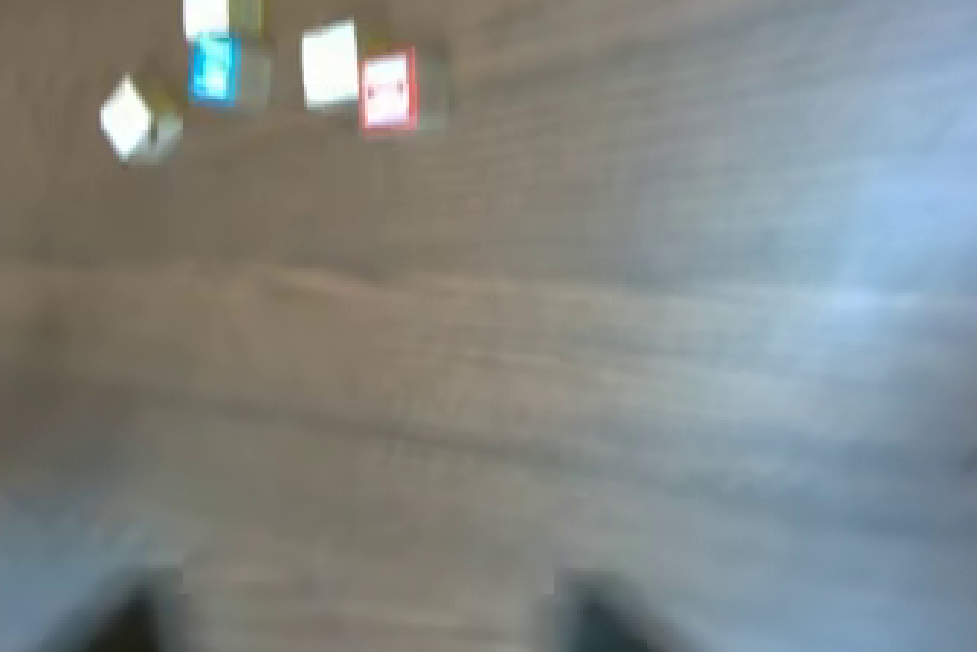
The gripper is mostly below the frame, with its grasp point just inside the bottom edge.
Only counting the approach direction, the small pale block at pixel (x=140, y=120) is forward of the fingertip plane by 426 mm.
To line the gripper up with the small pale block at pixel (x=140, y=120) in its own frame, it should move 122 mm to the left and 63 mm down.
